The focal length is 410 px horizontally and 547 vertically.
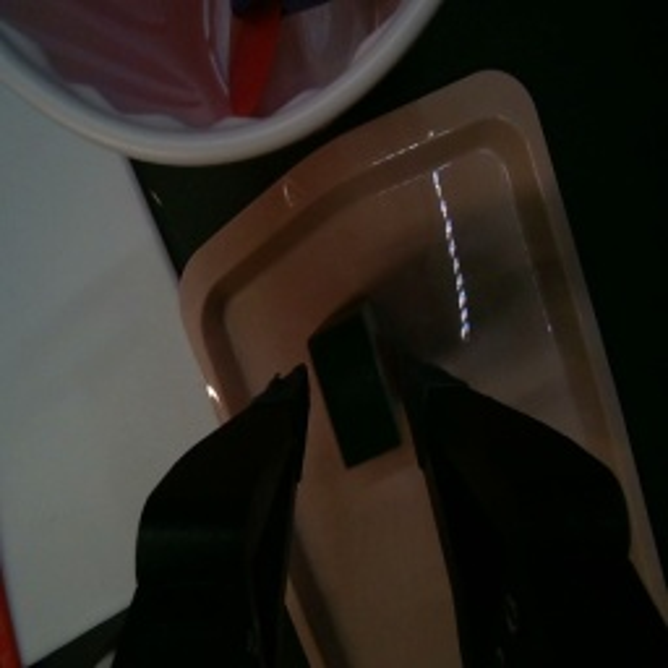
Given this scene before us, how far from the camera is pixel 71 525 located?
0.19 m

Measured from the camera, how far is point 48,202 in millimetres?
171

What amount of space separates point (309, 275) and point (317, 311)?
0.038ft

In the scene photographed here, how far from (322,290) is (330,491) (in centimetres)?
6.6

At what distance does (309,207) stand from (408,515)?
0.349 feet

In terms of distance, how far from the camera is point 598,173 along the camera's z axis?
15.5 cm

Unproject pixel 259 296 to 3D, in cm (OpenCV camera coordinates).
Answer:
(-3.2, -1.2, 17.1)

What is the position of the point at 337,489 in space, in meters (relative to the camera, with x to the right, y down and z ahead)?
(0.001, 0.050, 0.179)

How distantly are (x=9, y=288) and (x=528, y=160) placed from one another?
0.22 metres

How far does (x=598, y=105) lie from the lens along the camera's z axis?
15.2cm

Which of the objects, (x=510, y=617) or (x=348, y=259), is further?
(x=348, y=259)

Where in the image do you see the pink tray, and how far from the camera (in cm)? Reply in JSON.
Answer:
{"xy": [497, 288], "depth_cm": 16.3}

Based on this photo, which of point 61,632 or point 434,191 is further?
point 61,632

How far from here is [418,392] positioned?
12.5 centimetres

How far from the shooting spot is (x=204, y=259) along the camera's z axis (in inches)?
6.38

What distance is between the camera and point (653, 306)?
0.16 m

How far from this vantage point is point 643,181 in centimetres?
15.4
